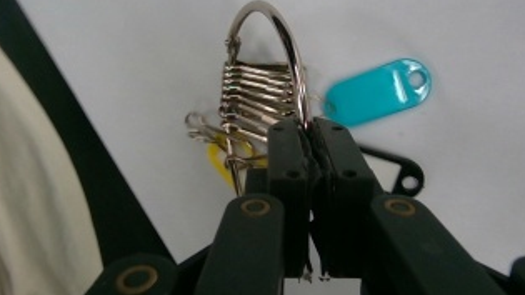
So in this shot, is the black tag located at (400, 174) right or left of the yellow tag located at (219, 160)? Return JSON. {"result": "right"}
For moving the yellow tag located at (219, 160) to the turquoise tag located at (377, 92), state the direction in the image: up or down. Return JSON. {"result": "up"}
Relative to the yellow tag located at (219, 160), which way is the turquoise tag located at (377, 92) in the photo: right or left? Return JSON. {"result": "right"}
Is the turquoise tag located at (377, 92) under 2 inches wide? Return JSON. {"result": true}
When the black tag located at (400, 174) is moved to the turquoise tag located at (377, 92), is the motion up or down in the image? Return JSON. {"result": "up"}
